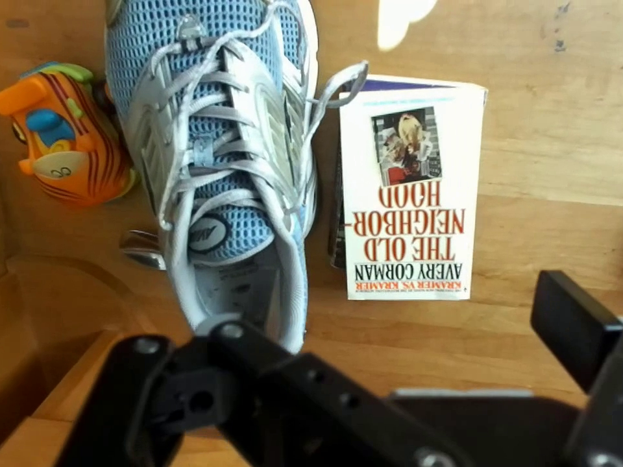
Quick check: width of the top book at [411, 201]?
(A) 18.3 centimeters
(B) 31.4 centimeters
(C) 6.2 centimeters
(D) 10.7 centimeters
D
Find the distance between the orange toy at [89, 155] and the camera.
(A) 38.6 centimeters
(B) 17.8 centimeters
A
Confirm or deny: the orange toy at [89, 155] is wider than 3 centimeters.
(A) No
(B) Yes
B
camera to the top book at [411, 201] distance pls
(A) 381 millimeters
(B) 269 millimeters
A
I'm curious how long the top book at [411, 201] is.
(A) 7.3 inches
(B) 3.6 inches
A
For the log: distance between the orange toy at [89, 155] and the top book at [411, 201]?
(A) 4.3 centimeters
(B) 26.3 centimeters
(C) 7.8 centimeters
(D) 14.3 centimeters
B
